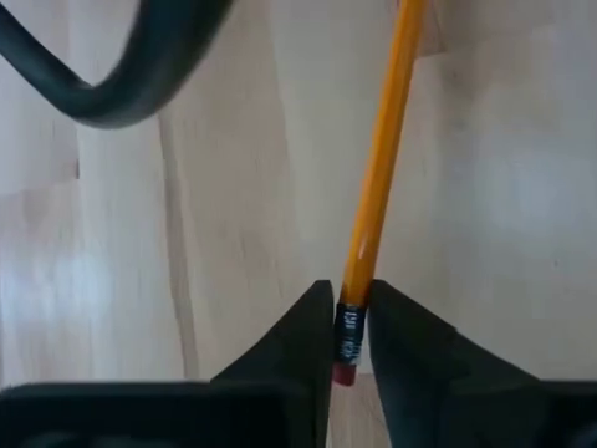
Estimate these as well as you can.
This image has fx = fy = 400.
What distance separates the orange pencil at pixel x=378, y=187 from the camera? Roughly is fine. Spell it out. Answer: Nine centimetres.
Report the depth value at the spot at x=472, y=361. Roughly is fine. Spell it out. Answer: Six centimetres.
I need to know which is nearer the camera, the table at pixel x=559, y=187 or the spot at x=158, y=204. Answer: The table at pixel x=559, y=187.
Depth estimate for the spot at x=414, y=242, please. Roughly is fine. Spell it out. Answer: Twelve centimetres.
